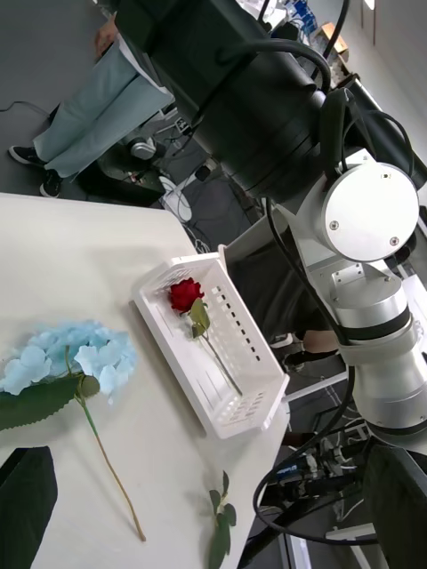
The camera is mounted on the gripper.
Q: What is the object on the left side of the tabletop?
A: A light blue artificial-looking flower
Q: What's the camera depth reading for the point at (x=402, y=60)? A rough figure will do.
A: It's about 4.16 m away.
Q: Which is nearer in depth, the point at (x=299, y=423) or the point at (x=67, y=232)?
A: Looks like the point at (x=67, y=232).
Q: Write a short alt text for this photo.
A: A robot arm reaches over a white table holding flowers and a plastic basket.
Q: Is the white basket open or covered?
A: Open
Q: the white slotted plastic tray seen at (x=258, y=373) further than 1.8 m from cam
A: no
